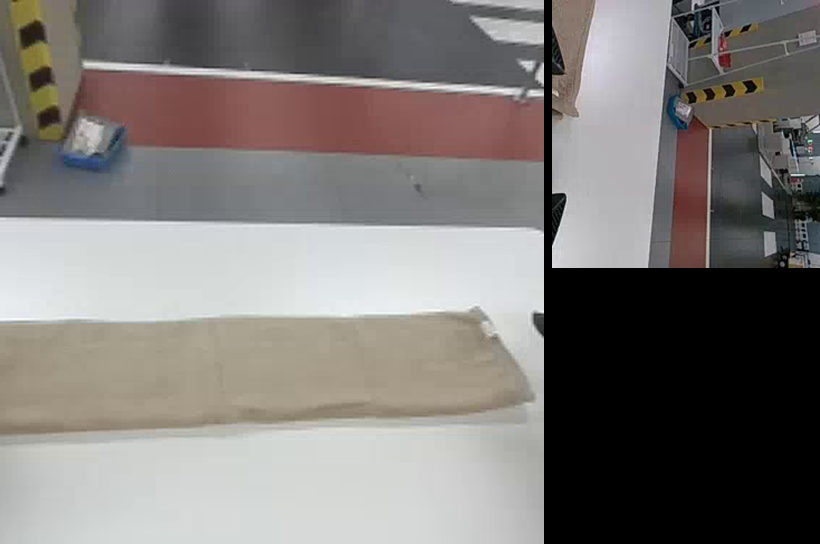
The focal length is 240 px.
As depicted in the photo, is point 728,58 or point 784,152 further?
point 784,152

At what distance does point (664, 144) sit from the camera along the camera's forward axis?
2.15 metres

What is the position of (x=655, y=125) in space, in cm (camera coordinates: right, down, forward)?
(-6.4, -1.7, 48.9)

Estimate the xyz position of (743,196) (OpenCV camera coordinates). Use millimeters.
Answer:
(1043, 1165, 4609)

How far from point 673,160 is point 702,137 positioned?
2.797 feet

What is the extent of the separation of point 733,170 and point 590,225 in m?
4.00

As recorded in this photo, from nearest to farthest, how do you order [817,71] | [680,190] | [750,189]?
[817,71]
[680,190]
[750,189]

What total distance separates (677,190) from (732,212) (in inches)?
72.73

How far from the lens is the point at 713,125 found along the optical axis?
3.02 metres

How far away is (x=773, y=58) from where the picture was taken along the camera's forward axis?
6.664ft

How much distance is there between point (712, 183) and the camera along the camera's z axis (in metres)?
3.21

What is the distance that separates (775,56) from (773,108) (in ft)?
1.83

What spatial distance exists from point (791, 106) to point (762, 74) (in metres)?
0.55

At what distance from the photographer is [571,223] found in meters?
0.29

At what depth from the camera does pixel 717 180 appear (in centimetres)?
342.9

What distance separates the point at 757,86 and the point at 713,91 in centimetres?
40.1

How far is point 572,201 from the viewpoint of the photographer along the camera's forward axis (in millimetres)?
293

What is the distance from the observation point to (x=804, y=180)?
1353.9 cm

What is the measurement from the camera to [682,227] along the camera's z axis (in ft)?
7.79

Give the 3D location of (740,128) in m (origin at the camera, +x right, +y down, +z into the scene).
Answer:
(1.049, -0.100, 4.925)

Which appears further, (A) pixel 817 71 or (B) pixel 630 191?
(A) pixel 817 71

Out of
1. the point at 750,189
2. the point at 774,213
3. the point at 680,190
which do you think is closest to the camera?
the point at 680,190

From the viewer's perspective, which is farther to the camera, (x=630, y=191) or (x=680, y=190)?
(x=680, y=190)
